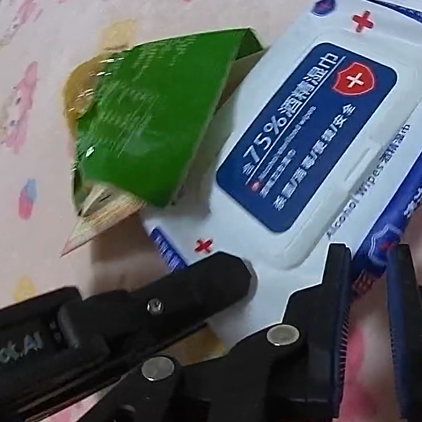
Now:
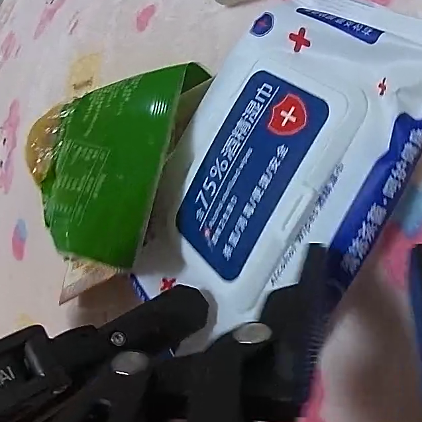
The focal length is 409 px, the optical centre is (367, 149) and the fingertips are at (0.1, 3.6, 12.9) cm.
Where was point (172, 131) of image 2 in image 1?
[222, 91]
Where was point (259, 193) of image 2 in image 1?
[321, 146]
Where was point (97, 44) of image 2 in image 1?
[134, 12]
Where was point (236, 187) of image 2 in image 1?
[295, 141]
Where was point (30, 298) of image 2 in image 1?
[34, 259]
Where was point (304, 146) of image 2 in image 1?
[371, 106]
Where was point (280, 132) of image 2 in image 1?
[346, 93]
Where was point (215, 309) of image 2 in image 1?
[256, 281]
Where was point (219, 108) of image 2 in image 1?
[275, 75]
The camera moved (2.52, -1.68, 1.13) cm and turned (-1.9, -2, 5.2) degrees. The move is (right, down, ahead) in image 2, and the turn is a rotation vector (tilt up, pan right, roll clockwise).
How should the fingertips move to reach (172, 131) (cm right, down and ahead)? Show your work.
Same point in image 1: (222, 91)
Lens distortion: too large to triangulate
Depth ≈ 16.3 cm
Right of the camera ≈ -8.4 cm
Down from the camera ≈ -0.8 cm
From the fingertips = (right, down, depth) - fingertips = (-8.4, -0.8, 16.3) - (0.1, 3.6, 12.9) = (-8.5, -4.4, 3.4) cm
Between the fingers? no
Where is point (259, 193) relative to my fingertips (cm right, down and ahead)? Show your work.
Same point in image 1: (321, 146)
Lens distortion: small
Corrected for the turn = (321, 146) rotated by (1.9, 2, -5.2) degrees = (335, 136)
Disparity in x = 335 - 259 = 76 px
Pixels from centre = 335 - 367 = -32 px
Depth = (focal length * move right - pixels from centre * move ahead) / disparity = (409 * 2.52 - (-32) * 1.13) / 76 = (1030.68 - (-36.16)) / 76 = 1066.84 / 76 = 14.0 cm
Right of the camera = (x - centre x) * depth / focal length = (259 - 367) * 14.0 / 409 = -3.7 cm
Down from the camera = (y - centre y) * depth / focal length = (193 - 149) * 14.0 / 409 = 1.5 cm
From the fingertips = (right, down, depth) - fingertips = (-3.7, 1.5, 14.0) - (0.1, 3.6, 12.9) = (-3.8, -2.1, 1.1) cm
Between the fingers? no
